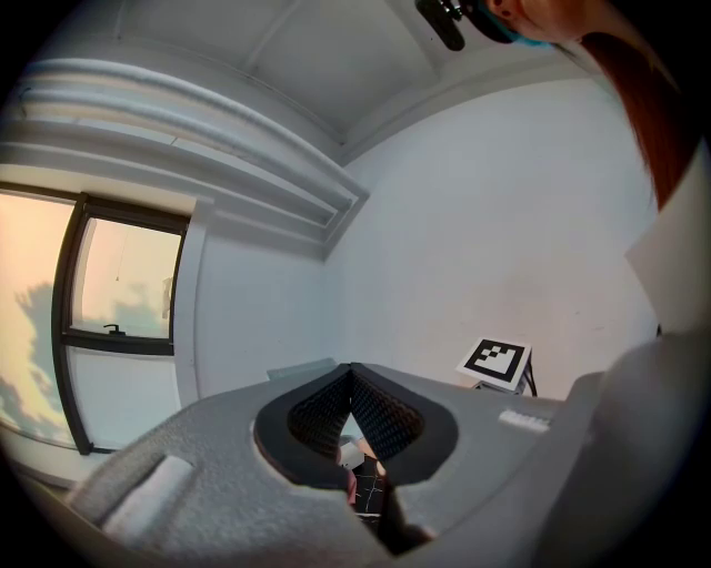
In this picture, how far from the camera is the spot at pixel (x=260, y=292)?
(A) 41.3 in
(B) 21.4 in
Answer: A
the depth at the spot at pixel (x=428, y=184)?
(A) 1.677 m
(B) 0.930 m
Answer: B
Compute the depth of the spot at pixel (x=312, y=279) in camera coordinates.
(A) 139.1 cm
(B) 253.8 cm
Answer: A
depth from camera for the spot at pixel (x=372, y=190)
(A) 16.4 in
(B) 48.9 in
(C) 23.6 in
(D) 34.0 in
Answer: B
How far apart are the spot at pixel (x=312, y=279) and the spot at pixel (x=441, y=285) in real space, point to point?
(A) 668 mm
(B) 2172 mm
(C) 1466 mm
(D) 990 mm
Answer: D
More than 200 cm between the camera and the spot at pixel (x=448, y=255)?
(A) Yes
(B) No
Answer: B
